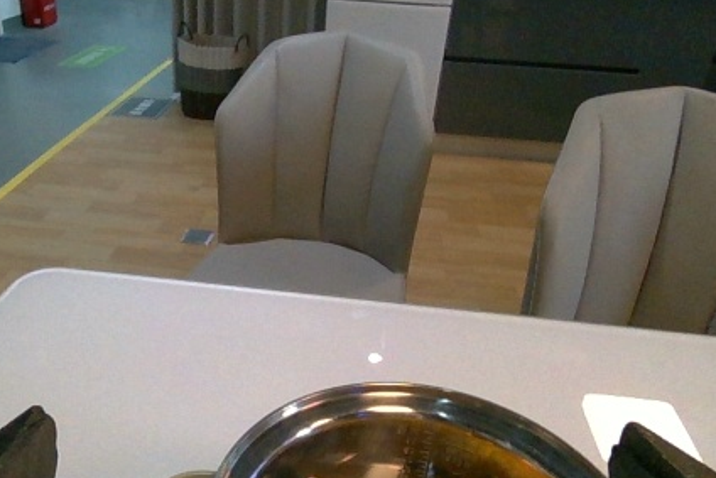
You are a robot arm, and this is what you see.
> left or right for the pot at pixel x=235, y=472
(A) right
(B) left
B
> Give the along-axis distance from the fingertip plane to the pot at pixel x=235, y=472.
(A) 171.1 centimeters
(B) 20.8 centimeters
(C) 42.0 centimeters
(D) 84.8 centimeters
B
